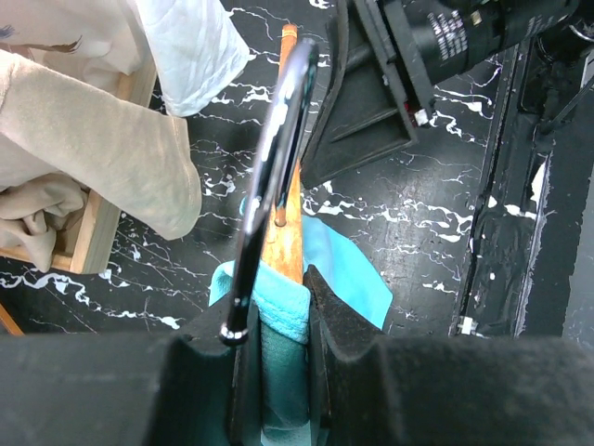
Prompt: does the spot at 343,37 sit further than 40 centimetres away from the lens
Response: no

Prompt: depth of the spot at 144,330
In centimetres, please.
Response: 47 centimetres

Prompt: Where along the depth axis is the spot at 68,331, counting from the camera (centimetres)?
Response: 47 centimetres

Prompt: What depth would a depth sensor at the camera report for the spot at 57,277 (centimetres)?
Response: 48 centimetres

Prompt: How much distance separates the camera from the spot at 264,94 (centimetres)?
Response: 49 centimetres

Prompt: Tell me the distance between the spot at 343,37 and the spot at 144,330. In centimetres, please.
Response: 42 centimetres

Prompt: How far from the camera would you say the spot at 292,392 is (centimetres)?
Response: 10 centimetres

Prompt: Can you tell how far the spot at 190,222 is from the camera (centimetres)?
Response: 35 centimetres

